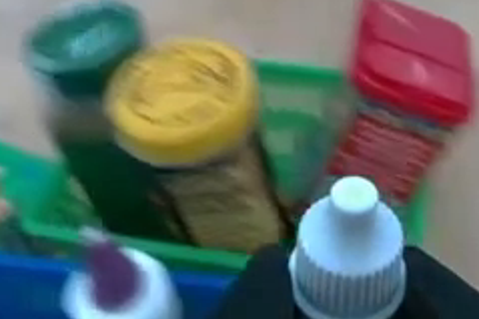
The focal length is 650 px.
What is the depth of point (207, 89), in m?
0.207
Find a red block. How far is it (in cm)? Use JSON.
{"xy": [409, 61], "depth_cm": 22.5}
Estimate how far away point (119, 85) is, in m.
0.212
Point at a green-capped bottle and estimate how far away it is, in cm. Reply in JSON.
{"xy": [83, 45], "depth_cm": 22.8}
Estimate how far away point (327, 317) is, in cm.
8.7
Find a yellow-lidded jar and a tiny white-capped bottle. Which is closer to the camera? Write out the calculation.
Yellow-lidded jar: at (179, 109), depth ≈ 20.2 cm
Tiny white-capped bottle: at (347, 281), depth ≈ 8.3 cm
Comparison: 8.3 < 20.2
Answer: tiny white-capped bottle
